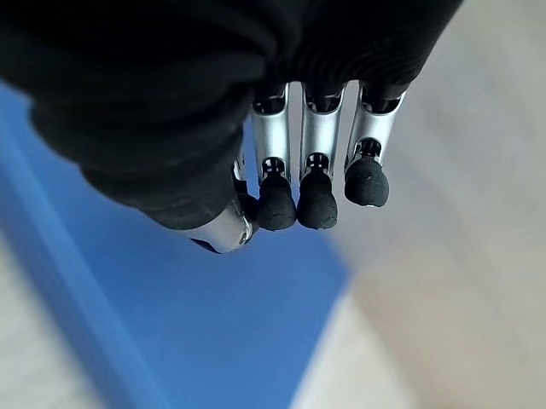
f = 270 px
**Does the surface at 122,184 lie farther from the camera than the surface at 275,87? (Y/N)**
N

**Does the surface at 56,244 lie farther from the camera than the surface at 227,227? (Y/N)**
Y

**Does the surface at 87,314 lie farther from the camera than the surface at 319,205? (Y/N)**
Y

